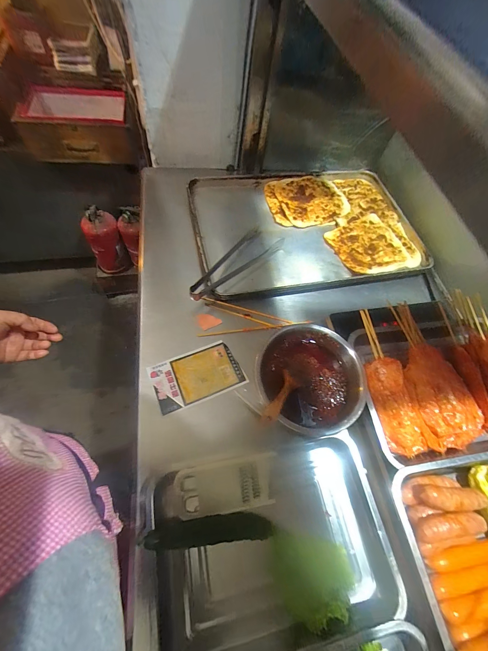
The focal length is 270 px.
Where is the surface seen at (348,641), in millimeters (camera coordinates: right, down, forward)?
(136, 412, 351)

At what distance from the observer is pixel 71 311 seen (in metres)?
1.445

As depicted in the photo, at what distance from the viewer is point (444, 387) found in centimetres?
48.5

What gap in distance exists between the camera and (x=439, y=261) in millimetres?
1056

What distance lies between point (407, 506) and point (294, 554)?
19.3 centimetres

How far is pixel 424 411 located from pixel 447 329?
0.763 ft

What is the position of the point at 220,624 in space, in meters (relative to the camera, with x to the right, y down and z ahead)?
(-0.032, 0.415, 0.373)

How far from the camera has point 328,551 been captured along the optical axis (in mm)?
419

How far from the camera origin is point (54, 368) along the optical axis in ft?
4.125

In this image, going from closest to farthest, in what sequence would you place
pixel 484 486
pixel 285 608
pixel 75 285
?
pixel 285 608 < pixel 484 486 < pixel 75 285

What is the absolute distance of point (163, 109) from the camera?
2.347 feet

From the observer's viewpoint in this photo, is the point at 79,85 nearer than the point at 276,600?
No

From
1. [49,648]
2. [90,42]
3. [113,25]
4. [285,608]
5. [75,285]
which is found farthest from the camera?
[75,285]

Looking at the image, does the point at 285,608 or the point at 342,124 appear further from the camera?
the point at 342,124

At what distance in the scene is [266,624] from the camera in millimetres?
376

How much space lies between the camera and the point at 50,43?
2.417ft

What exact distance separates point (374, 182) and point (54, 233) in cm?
129.9

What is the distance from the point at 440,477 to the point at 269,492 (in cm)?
28.6

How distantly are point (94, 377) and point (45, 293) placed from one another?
1.947 feet

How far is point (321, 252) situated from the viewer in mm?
715

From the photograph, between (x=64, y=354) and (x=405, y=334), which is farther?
(x=64, y=354)

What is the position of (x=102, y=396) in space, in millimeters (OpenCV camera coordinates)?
(-639, 321, 1212)

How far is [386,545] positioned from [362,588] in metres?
0.071
